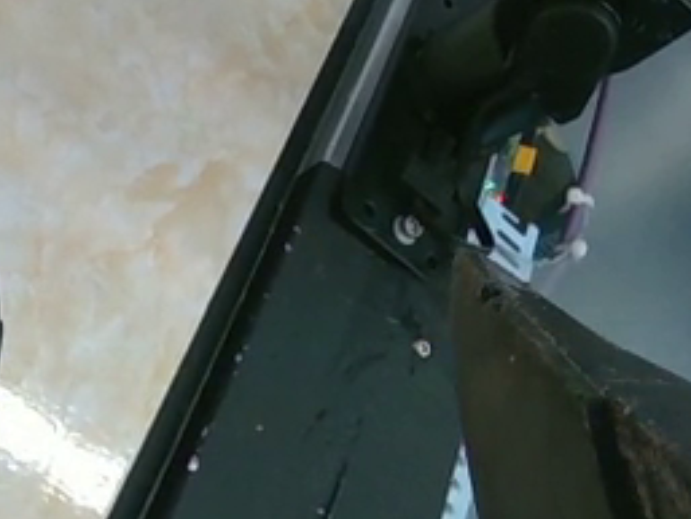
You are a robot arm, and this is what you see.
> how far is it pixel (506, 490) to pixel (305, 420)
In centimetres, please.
Roughly 30.3cm in a straight line.
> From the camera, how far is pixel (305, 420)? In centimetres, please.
Pixel (305, 420) sits about 42.3cm away.
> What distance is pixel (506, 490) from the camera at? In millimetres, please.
125mm.
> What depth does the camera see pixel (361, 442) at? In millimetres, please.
Somewhere near 438mm.
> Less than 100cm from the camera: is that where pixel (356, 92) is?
Yes
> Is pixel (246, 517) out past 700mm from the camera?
No
